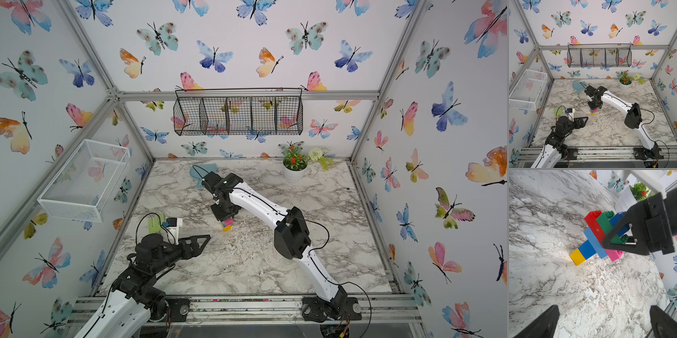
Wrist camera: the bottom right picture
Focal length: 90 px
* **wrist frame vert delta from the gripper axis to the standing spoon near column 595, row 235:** up: 4.0 centimeters
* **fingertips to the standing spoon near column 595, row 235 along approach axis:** 10.9 centimeters
